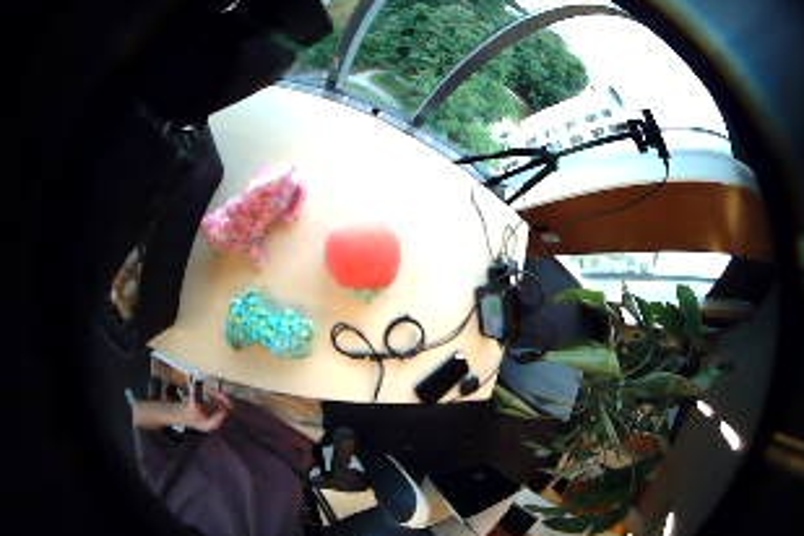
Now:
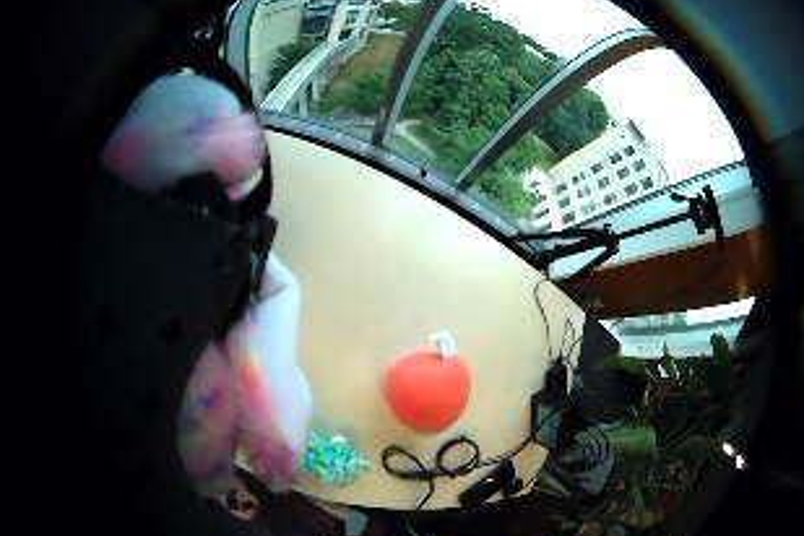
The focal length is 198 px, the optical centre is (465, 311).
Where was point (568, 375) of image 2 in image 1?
[511, 274]
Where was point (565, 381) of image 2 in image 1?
[508, 278]
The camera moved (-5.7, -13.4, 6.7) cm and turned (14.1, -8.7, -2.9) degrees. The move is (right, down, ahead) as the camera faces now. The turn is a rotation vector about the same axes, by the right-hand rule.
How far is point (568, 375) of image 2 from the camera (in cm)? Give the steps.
Same point in image 1: (511, 274)
Lens distortion: too large to triangulate
Depth ~ 43.6 cm
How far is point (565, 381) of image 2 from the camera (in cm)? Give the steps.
Same point in image 1: (508, 278)
Lens distortion: too large to triangulate
Depth ~ 43.1 cm
